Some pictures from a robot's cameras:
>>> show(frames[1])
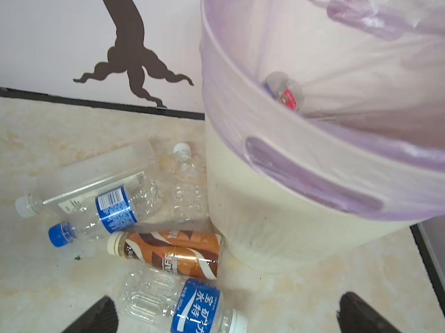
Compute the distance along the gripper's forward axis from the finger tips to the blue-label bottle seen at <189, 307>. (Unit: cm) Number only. 11.6
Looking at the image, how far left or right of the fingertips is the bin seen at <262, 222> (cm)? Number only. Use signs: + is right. 3.6
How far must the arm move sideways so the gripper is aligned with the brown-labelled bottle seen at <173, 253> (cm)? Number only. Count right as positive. -6.8
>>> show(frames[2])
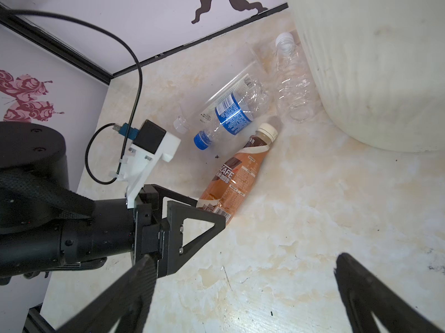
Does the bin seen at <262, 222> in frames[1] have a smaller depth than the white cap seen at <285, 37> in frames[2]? Yes
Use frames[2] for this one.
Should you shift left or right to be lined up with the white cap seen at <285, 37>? right
